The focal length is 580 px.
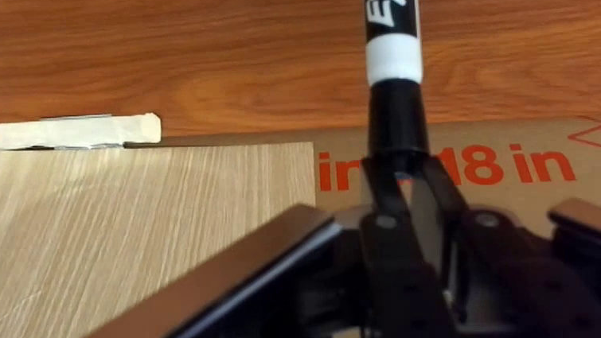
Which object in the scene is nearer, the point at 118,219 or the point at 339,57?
the point at 339,57

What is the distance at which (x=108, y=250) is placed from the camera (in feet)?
1.13

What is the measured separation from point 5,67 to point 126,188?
0.10m

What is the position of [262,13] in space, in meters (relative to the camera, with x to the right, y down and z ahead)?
(-0.021, -0.084, 0.311)

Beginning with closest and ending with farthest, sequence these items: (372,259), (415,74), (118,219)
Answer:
(372,259)
(415,74)
(118,219)

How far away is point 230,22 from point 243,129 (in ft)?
0.27

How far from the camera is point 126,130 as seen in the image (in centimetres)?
37.6

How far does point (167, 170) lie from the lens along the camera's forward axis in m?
0.38

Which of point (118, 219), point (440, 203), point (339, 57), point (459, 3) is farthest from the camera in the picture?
point (118, 219)

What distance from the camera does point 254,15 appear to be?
31.1 cm

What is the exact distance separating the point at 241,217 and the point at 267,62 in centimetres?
9.4

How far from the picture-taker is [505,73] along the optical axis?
341mm

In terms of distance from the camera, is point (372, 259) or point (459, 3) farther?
point (459, 3)

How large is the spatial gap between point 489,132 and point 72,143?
272 mm

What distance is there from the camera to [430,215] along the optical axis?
14.6 cm

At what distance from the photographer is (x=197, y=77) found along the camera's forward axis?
1.131 feet

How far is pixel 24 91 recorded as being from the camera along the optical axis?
355mm

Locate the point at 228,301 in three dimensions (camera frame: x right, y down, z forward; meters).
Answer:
(-0.012, 0.022, 0.100)

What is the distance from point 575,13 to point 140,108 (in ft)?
0.85

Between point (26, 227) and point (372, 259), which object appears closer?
point (372, 259)

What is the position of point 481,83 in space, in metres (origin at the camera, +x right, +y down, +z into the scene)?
(0.109, -0.051, 0.347)

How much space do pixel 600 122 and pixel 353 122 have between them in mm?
159

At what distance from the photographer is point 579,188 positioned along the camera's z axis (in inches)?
13.67
